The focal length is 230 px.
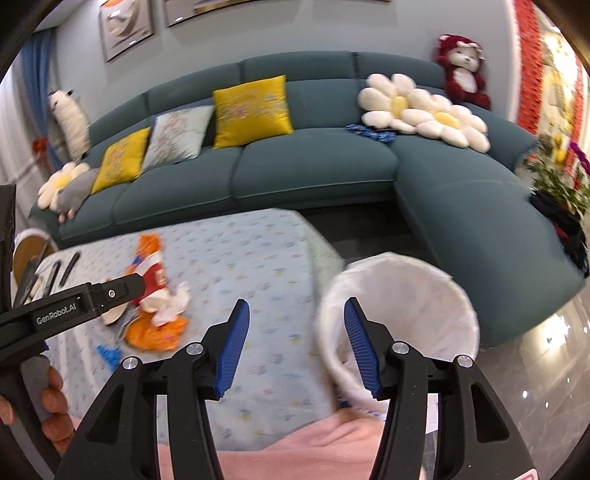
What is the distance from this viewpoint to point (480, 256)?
0.424 meters

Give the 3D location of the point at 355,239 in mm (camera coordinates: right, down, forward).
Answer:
(279, -40, 1067)

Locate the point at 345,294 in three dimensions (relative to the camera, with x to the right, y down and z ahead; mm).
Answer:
(79, 75, 360)

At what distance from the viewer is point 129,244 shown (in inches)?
20.88

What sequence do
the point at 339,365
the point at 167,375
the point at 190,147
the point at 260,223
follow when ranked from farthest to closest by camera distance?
1. the point at 190,147
2. the point at 260,223
3. the point at 339,365
4. the point at 167,375

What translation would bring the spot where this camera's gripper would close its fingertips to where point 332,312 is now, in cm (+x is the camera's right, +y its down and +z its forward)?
(5.0, 5.6, 18.9)

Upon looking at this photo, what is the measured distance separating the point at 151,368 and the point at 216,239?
0.451 m

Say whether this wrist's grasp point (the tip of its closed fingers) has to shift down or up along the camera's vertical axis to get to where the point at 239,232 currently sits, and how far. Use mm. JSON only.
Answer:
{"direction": "up", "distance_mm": 71}

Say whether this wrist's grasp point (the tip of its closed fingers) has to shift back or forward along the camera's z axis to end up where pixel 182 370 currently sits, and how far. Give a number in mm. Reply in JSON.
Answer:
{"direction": "back", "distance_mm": 64}

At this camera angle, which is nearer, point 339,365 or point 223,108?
point 339,365

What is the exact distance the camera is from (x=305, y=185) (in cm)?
86.1

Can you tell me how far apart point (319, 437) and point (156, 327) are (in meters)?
0.299

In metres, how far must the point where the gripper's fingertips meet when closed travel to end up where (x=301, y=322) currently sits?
0.217

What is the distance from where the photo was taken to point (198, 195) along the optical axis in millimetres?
873

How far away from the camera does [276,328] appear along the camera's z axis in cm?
33.0

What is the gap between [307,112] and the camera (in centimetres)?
113.4

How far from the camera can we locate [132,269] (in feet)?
1.449

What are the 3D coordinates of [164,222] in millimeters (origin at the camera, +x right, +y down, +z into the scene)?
(-603, -116, 919)

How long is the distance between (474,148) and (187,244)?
4.294ft

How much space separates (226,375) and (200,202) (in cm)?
91.8

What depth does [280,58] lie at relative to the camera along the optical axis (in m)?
1.027

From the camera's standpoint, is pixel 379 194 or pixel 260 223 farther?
pixel 379 194

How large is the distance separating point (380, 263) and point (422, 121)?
41.90 inches

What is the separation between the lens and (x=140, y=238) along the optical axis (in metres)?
0.502

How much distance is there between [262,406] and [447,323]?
322mm

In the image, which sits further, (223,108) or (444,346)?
(223,108)

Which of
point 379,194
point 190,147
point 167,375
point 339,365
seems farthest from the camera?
point 190,147
